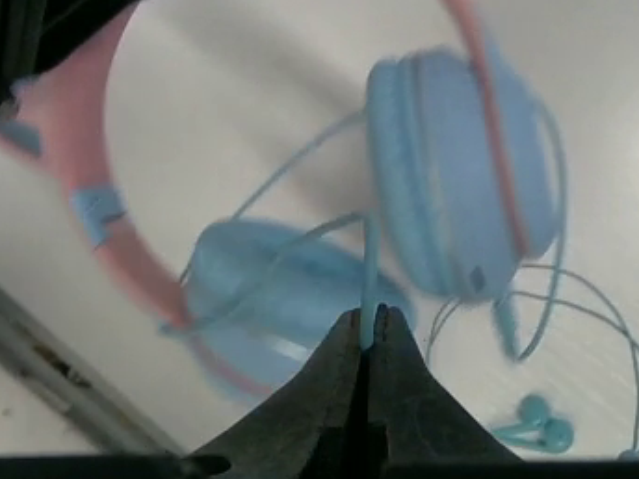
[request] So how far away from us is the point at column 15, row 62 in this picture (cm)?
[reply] 21.4 cm
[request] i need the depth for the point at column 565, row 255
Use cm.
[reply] 37.4 cm
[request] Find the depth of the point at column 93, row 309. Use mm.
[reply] 456 mm
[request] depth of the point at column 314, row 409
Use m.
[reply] 0.093 m
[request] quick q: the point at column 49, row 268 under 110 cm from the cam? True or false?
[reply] True
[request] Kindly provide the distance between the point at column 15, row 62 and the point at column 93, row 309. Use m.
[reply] 0.263 m
